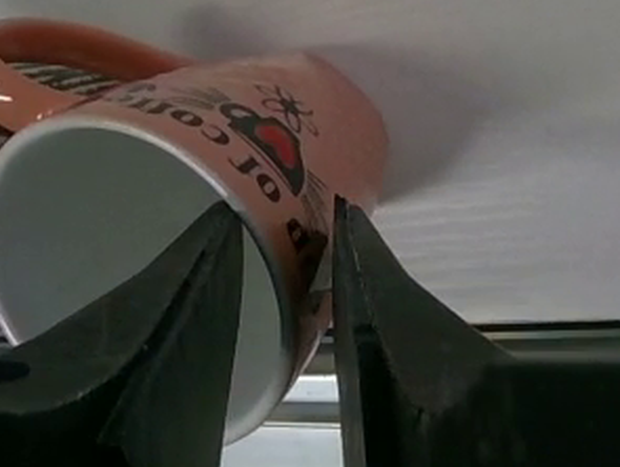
Operator: Checking: how far is pixel (x=431, y=57) from my camera right now? Measure in centimeters. Reply in plain English.
Robot: The depth of pixel (x=431, y=57) is 20.4 cm.
Operator: Pixel (x=183, y=249) closer than 20 cm to the lens? Return a boolean.
Robot: true
Operator: Which of pixel (x=606, y=205) and pixel (x=175, y=402) is at the front, depth-wise? Reply in plain English.
Robot: In the depth comparison of pixel (x=606, y=205) and pixel (x=175, y=402), the closer one is pixel (x=175, y=402).
Operator: Which is farther away in this picture, pixel (x=318, y=188) or pixel (x=188, y=411)? Reply in plain English.
Robot: Comparing pixel (x=188, y=411) and pixel (x=318, y=188), the more distant object is pixel (x=318, y=188).
Operator: i need the depth for pixel (x=360, y=194)
Measure in centimeters. Reply in plain English.
Robot: Looking through the camera, pixel (x=360, y=194) is about 18.0 cm away.
Operator: how far between pixel (x=606, y=205) and pixel (x=360, y=194)
Measure in centimeters. Reply in plain English.
Robot: Between pixel (x=606, y=205) and pixel (x=360, y=194), the distance is 6.7 cm.
Operator: how far is pixel (x=175, y=402) from pixel (x=188, y=411) in real life
Measure in centimeters. Reply in plain English.
Robot: Measured point to point, pixel (x=188, y=411) and pixel (x=175, y=402) are 0.9 cm apart.
